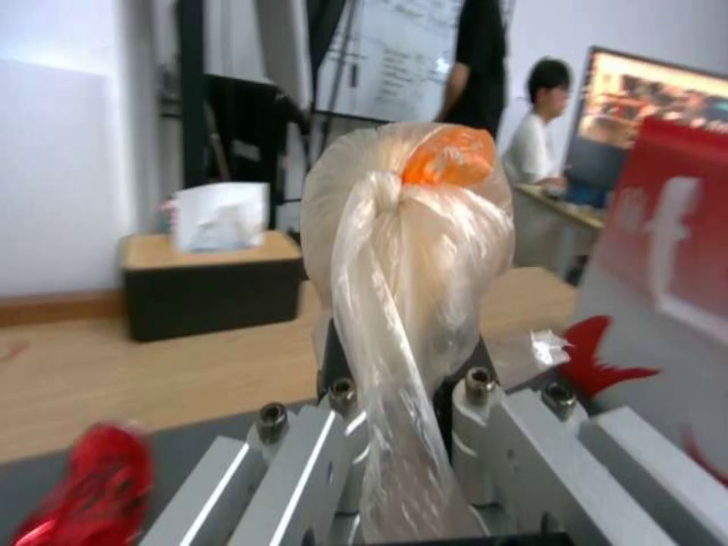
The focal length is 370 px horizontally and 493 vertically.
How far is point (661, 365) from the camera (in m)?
0.415
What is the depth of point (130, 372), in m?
0.425
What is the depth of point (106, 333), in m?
0.470
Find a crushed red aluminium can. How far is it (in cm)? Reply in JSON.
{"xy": [95, 509], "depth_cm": 26.8}
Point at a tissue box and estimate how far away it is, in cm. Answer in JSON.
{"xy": [178, 293], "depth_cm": 46.5}
